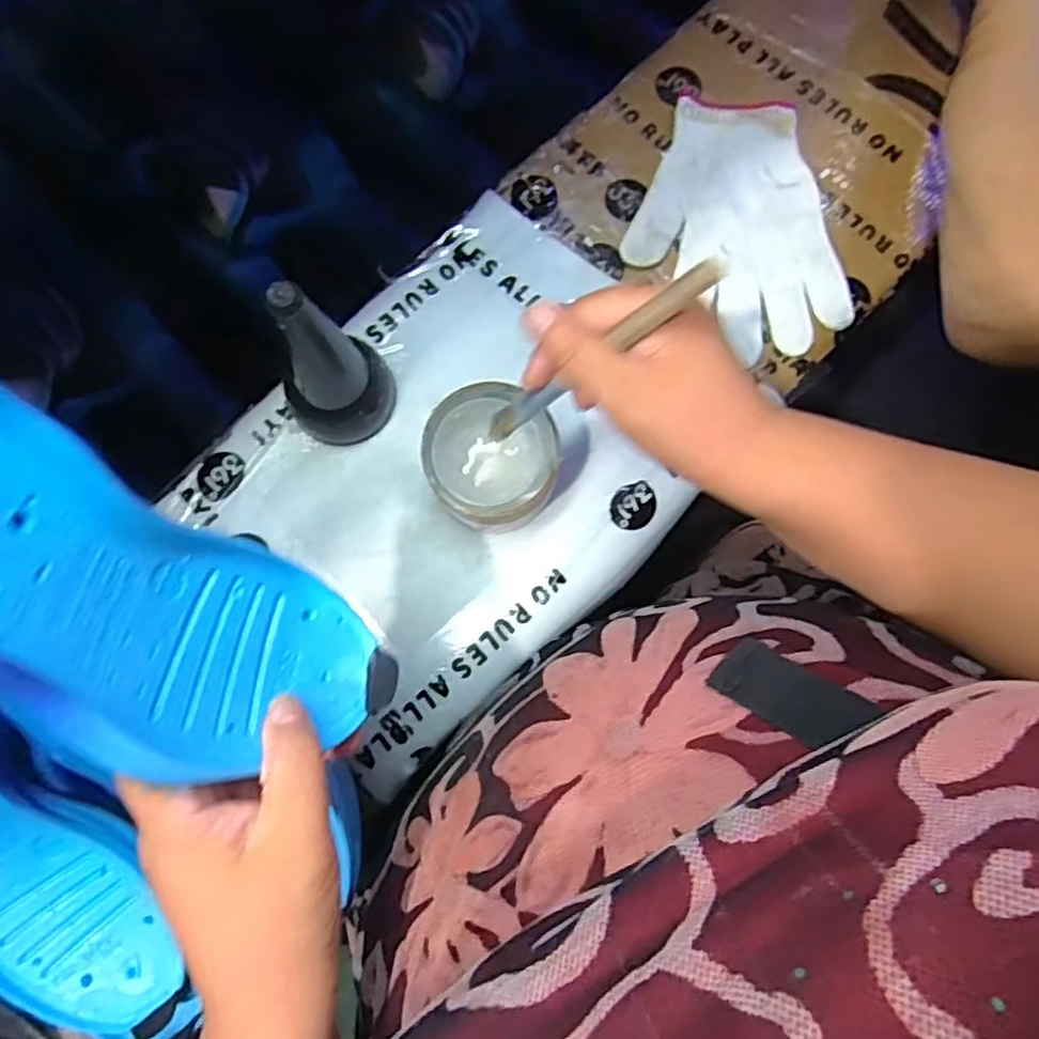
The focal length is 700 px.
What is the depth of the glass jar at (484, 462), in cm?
43.8
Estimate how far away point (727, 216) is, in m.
0.484
